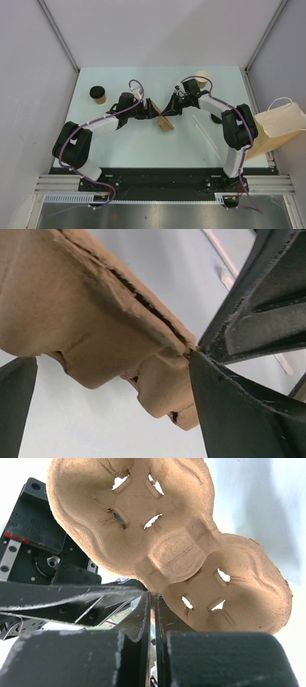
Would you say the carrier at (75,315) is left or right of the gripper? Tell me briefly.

I'm going with left.

